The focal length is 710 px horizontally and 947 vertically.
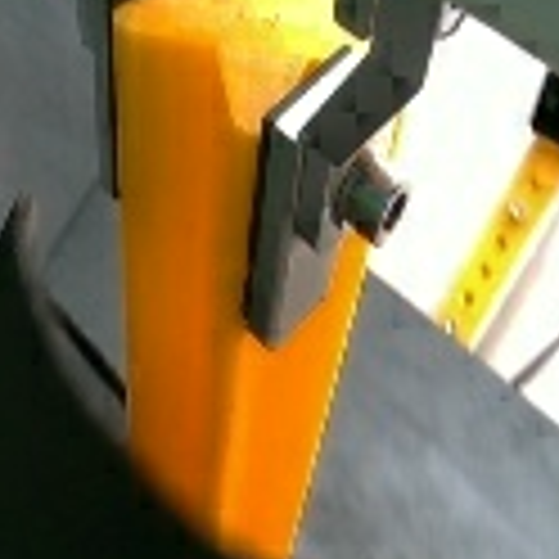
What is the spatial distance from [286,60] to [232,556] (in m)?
0.073

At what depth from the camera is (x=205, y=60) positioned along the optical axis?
0.122 metres

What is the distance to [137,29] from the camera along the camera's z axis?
12.4cm

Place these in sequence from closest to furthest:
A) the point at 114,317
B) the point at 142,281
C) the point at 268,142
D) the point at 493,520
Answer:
the point at 268,142 < the point at 142,281 < the point at 493,520 < the point at 114,317

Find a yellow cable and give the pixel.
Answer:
[525,218]

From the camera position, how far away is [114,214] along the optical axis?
53.4cm

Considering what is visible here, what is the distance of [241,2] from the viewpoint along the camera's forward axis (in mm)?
131

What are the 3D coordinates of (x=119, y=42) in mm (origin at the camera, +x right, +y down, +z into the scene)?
(-29, -32, 126)

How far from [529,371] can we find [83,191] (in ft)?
1.189

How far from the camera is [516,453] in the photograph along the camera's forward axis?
1.465ft

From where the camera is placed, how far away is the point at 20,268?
0.180 meters

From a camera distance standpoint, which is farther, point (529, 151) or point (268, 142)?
point (529, 151)

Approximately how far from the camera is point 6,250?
0.183 meters

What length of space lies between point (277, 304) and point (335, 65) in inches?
1.21

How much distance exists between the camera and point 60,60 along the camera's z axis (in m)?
0.531

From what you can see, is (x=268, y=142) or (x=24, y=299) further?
(x=24, y=299)

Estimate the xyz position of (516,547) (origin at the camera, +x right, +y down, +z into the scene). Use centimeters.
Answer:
(12.8, 11.1, 40.2)

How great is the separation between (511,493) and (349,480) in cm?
9.3
